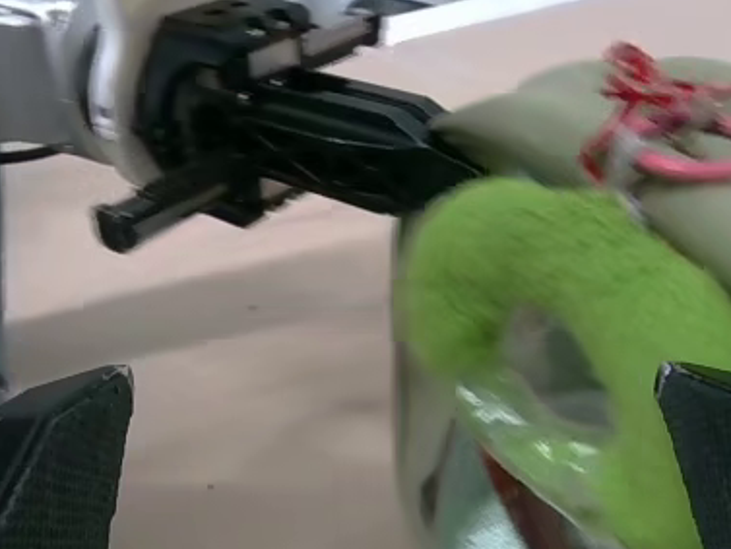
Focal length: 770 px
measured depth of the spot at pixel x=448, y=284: 140mm.
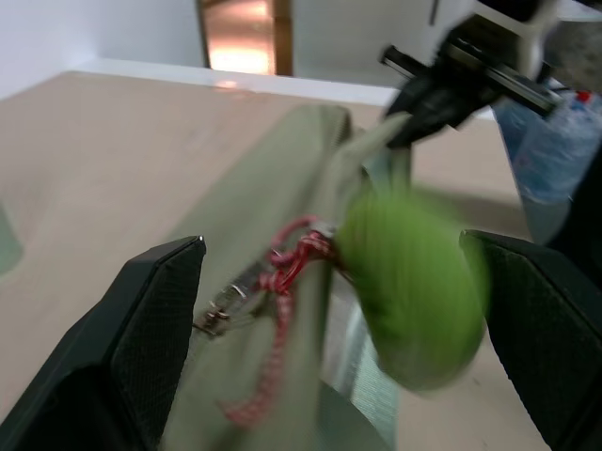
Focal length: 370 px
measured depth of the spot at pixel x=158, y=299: 72mm.
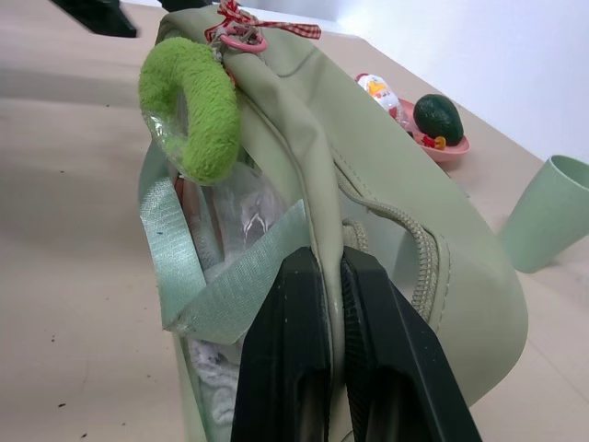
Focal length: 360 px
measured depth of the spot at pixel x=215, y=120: 125mm.
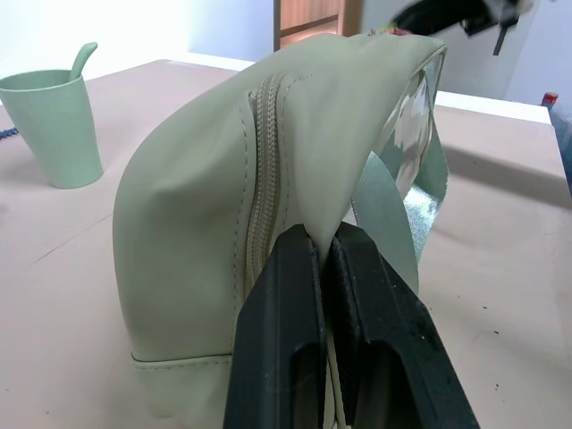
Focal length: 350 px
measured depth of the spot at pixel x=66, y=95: 318mm.
